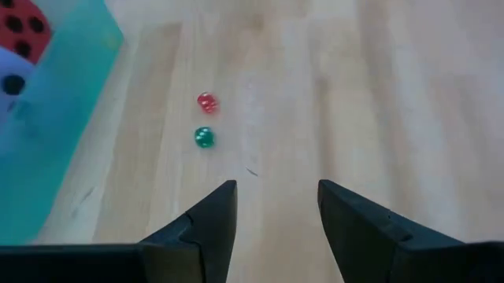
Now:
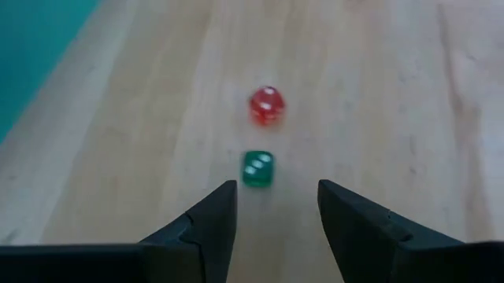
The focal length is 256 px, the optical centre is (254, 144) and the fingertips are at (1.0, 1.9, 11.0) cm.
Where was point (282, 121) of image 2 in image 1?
[217, 111]
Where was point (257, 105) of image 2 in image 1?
[200, 102]
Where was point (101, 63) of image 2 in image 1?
[119, 97]
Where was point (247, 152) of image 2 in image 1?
[198, 129]
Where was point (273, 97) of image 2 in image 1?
[207, 98]
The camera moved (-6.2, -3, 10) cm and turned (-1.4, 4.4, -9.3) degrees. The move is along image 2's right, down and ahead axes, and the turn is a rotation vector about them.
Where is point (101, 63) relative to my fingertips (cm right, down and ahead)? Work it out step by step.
Same point in image 1: (119, 97)
Lens distortion: small
Without the rotation = (119, 97) rotated by (1.4, -4.4, 9.3) degrees = (103, 64)
Shift in x = 103 - 101 = 2 px, too small to triangulate
Estimated depth: about 13.5 cm
Right of the camera = (x - centre x) * depth / focal length = (101 - 254) * 13.5 / 256 = -8.1 cm
Down from the camera = (y - centre y) * depth / focal length = (63 - 144) * 13.5 / 256 = -4.3 cm
From the fingertips = (right, down, depth) - fingertips = (-8.1, -4.3, 13.5) - (1.0, 1.9, 11.0) = (-9.1, -6.2, 2.5) cm
Between the fingers? no
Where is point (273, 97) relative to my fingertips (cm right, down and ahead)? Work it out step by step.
Same point in image 1: (207, 98)
Lens distortion: small
Without the rotation = (207, 98) rotated by (1.4, -4.4, 9.3) degrees = (195, 82)
Shift in x = 195 - 273 = -78 px
Pixels from centre = 195 - 254 = -59 px
Depth = (focal length * move right - pixels from centre * move ahead) / shift = (256 * (-6.2) - (-59) * 10) / (-78) = (-1587.2 - (-590)) / (-78) = -997.2 / (-78) = 12.8 cm
Right of the camera = (x - centre x) * depth / focal length = (273 - 254) * 12.8 / 256 = 1.0 cm
Down from the camera = (y - centre y) * depth / focal length = (97 - 144) * 12.8 / 256 = -2.4 cm
From the fingertips = (right, down, depth) - fingertips = (1.0, -2.4, 12.8) - (1.0, 1.9, 11.0) = (0.0, -4.3, 1.8) cm
Between the fingers? no
